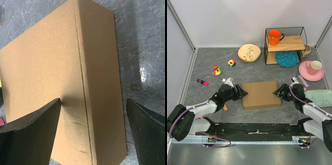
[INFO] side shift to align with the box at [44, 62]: Left by 6.0 cm.
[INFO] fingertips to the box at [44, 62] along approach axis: 4.5 cm.
